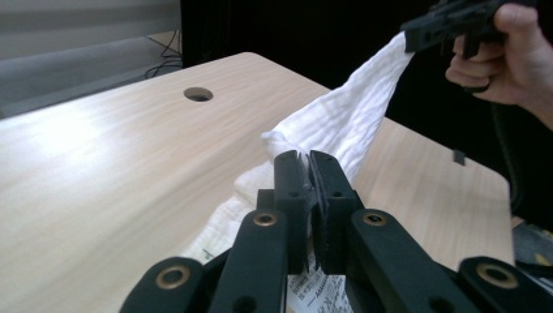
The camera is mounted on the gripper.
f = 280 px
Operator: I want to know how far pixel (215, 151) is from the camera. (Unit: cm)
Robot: 38.8 cm
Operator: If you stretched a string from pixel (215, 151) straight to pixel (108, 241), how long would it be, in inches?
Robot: 6.6 in
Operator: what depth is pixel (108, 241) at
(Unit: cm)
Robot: 26.4 cm
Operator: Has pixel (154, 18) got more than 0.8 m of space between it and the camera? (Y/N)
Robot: Y
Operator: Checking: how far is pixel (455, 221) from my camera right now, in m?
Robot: 0.387 m
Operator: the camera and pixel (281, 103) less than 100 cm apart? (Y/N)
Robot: Y
